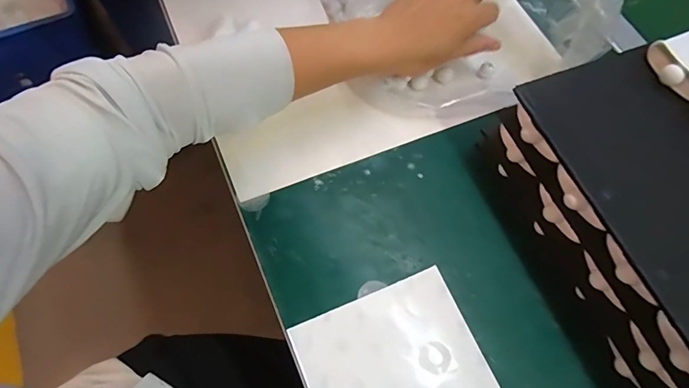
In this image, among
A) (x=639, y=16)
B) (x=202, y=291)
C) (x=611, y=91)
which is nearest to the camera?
(x=611, y=91)

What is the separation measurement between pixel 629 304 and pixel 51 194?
374 mm

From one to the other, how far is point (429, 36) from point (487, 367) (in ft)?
0.93

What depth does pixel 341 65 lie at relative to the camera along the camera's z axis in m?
0.35

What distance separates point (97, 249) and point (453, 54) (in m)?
1.26

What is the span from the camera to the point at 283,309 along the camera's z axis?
32.5 centimetres

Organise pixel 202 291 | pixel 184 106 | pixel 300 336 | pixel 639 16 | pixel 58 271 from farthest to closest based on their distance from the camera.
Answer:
pixel 202 291 > pixel 58 271 > pixel 639 16 > pixel 300 336 > pixel 184 106

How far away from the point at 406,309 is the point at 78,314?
128.7 centimetres

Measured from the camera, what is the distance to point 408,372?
317 mm

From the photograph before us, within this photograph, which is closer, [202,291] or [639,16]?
[639,16]

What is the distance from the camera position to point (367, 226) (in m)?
0.37

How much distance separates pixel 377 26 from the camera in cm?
36.2

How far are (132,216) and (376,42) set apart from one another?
1.16m

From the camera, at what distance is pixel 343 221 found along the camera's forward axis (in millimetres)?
366

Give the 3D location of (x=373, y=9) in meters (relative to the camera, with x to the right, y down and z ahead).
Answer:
(0.027, -0.179, 0.406)

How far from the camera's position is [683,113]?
13.65 inches

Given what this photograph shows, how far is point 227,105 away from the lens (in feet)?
0.99

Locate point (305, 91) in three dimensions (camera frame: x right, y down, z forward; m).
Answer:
(-0.035, -0.088, 0.353)

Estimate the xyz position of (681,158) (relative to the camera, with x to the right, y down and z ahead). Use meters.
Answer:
(0.264, -0.027, 0.344)

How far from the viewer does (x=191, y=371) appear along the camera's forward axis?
1.480ft

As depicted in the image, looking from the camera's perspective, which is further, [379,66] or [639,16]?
[639,16]

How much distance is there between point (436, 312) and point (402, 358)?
47mm

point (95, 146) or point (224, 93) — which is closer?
point (95, 146)
